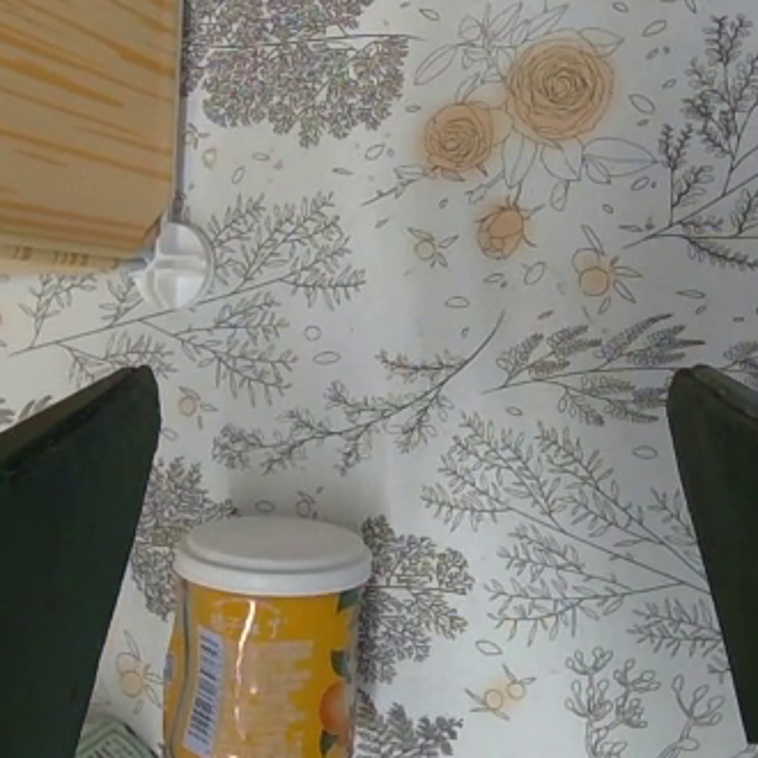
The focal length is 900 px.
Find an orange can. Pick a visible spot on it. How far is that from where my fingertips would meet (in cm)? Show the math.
Where the fingertips would meet: at (414, 384), depth ≈ 14.9 cm
Orange can: at (260, 664), depth ≈ 27.7 cm
Ahead = object depth - fingertip depth = 27.7 - 14.9 = 12.8 cm
Right of the fingertips ≈ -4.8 cm
Down from the fingertips ≈ 10.3 cm
Distance = sqrt(ahead^2 + right^2 + down^2) = sqrt(12.8^2 + (-4.8)^2 + 10.3^2) = 17.1 cm
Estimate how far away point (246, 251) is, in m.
0.363
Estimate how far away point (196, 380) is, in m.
0.364
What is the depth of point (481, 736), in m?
0.316
